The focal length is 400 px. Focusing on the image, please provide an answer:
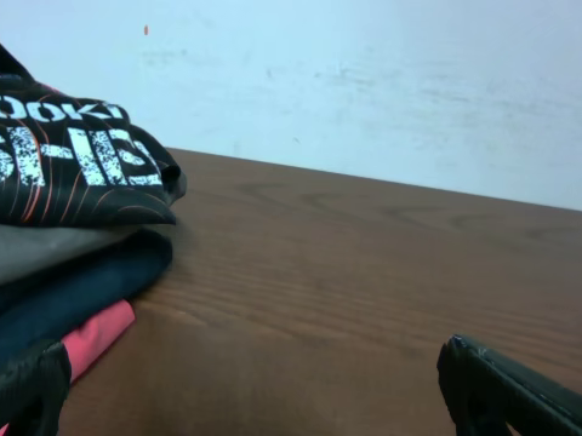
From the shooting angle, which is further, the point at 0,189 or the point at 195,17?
the point at 195,17

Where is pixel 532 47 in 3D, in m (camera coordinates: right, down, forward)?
(0.309, -0.219, 0.532)

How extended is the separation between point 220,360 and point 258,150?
14.82 inches

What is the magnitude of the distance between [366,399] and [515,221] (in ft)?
1.364

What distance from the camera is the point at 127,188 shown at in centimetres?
24.3

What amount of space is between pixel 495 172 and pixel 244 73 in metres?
0.401

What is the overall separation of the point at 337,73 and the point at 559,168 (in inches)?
14.23

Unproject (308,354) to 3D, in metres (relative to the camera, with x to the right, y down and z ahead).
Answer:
(0.013, 0.107, 0.310)

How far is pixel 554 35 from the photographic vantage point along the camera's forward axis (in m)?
0.525

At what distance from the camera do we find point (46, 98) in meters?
0.275

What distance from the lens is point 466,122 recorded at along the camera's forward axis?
581mm

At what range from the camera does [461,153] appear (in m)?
0.603

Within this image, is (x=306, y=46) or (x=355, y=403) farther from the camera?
(x=306, y=46)

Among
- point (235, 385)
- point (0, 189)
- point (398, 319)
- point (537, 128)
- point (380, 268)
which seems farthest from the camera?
point (537, 128)

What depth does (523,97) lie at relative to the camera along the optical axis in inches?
22.18

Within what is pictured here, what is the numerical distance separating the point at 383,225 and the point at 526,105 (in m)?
0.272

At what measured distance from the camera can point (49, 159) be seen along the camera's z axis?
22.1cm

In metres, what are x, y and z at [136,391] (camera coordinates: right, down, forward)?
(-0.104, 0.117, 0.254)

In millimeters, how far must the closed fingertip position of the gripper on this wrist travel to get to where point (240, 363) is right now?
211

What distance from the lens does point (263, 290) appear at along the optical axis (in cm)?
36.4

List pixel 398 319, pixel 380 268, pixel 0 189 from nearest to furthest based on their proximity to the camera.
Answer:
pixel 0 189
pixel 398 319
pixel 380 268

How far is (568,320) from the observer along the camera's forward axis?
0.408 meters

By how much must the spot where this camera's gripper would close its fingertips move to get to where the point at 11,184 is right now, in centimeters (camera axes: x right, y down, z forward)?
(-14.2, -5.2, 10.5)

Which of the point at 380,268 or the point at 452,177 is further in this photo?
the point at 452,177

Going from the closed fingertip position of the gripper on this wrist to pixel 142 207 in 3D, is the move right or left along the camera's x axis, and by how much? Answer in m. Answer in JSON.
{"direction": "left", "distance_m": 0.086}

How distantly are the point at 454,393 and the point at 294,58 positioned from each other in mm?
514

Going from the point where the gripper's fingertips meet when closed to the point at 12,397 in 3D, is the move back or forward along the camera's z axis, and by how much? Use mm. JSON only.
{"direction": "back", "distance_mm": 26}
